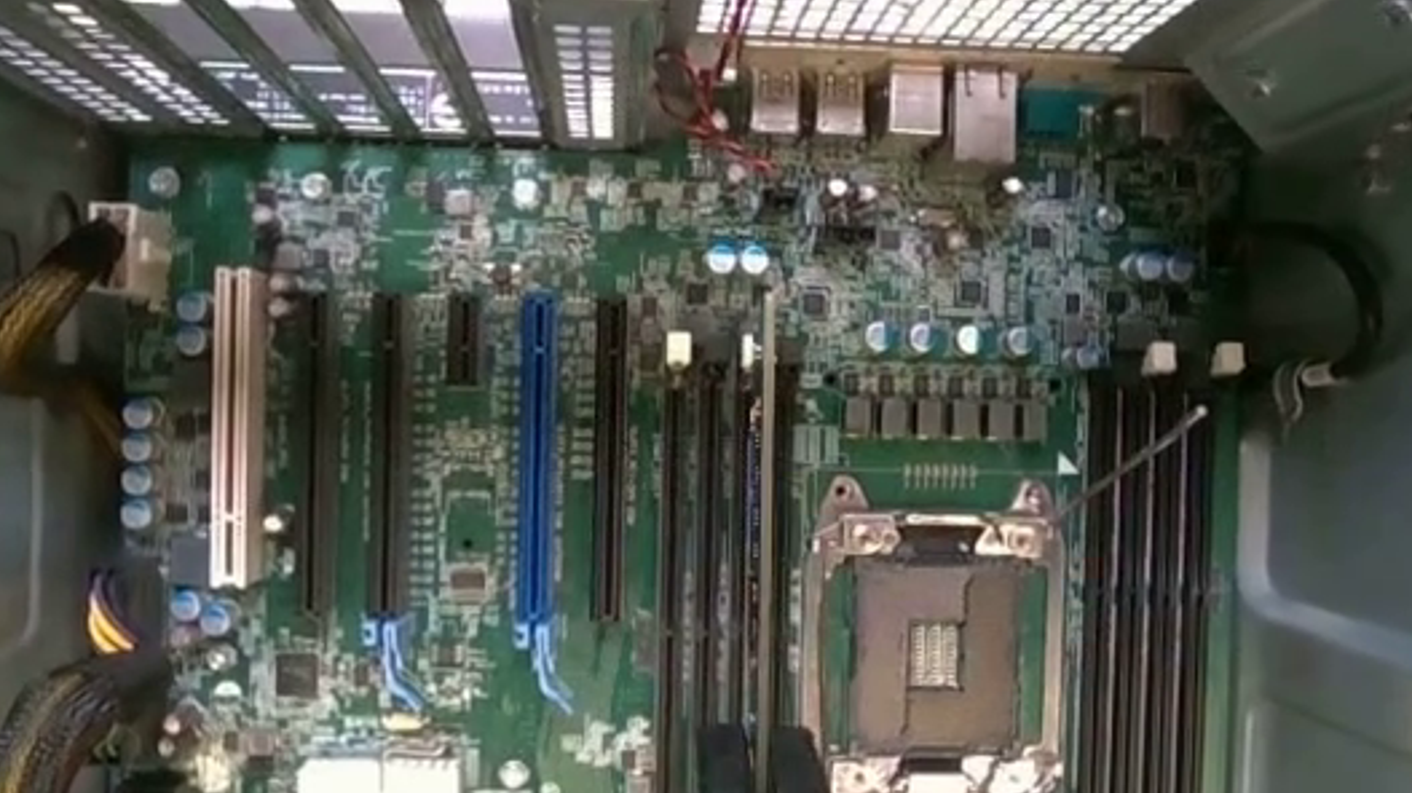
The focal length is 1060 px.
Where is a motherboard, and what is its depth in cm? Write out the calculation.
Pixel: (542, 467)
Edge pixels: (123, 556), (1083, 497)
Size in pixels = √((1083 − 123)² + (556 − 497)²) = 962 px
True size ≈ 27.4 cm
Distance = focal length × true size / size in pixels = 1060 × 27.4 / 962 = 30.2 cm
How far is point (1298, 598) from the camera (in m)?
0.289
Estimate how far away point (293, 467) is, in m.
0.295
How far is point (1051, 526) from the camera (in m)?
0.308
